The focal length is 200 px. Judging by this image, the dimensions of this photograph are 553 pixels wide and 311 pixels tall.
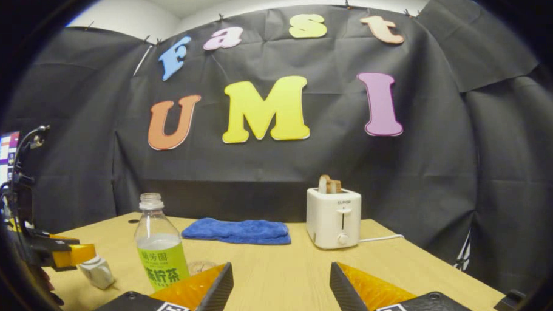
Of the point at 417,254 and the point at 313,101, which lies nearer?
the point at 417,254

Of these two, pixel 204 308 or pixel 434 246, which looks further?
pixel 434 246

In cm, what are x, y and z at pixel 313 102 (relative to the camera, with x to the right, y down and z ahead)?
(14.6, -25.0, 78.1)

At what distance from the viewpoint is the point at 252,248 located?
47.4 centimetres

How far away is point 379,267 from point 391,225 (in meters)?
0.405

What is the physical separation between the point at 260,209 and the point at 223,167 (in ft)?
0.795

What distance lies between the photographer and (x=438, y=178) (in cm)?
62.6

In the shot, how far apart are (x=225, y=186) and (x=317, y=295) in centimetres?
61.7

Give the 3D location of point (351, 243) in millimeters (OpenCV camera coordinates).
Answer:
(197, 249, 441)

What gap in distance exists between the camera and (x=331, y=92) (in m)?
0.772

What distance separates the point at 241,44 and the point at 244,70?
0.222 meters

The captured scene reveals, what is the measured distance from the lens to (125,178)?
90.9cm

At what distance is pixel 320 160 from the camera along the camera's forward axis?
2.428ft

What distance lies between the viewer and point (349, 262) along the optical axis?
37.1cm

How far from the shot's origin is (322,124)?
0.761 m

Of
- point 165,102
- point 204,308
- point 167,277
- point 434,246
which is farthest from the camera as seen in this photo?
point 165,102

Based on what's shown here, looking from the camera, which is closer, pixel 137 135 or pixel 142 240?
pixel 142 240

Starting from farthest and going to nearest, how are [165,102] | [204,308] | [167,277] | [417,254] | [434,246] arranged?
[165,102] > [434,246] > [417,254] > [167,277] > [204,308]

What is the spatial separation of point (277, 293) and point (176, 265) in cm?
18.9

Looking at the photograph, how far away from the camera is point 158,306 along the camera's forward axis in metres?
0.052

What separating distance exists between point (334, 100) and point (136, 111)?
108.3 cm

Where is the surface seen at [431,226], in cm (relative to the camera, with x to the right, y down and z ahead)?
(66.3, 29.5, 60.6)

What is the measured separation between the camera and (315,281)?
298 mm
